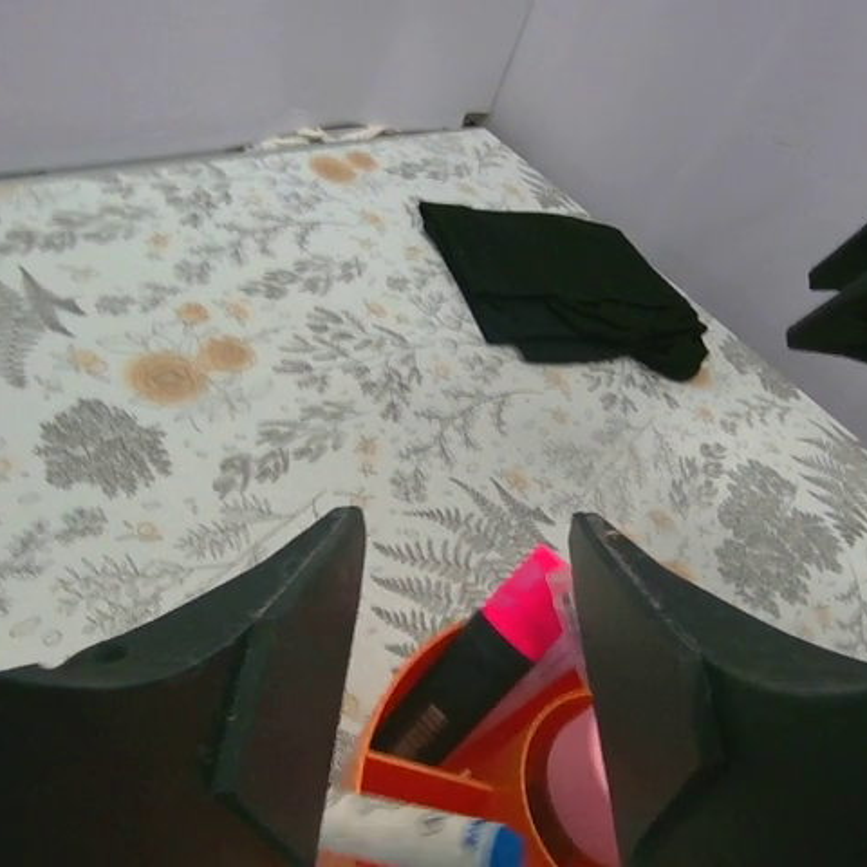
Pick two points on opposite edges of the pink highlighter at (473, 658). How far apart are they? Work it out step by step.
Actual size: about 2.5 cm
Edge pixels: (454, 640), (508, 691)
Size in pixels = sqrt((508 - 454)^2 + (691 - 640)^2) = 74 px
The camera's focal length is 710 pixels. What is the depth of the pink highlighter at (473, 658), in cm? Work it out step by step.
Distance from the camera = focal length * actual size / size in pixels = 710 * 2.5 / 74 = 24.0 cm
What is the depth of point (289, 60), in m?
0.59
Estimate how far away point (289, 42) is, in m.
0.57
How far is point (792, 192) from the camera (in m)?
0.66
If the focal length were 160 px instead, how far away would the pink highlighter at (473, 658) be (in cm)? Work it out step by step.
Distance from the camera = focal length * actual size / size in pixels = 160 * 2.5 / 74 = 5.4 cm
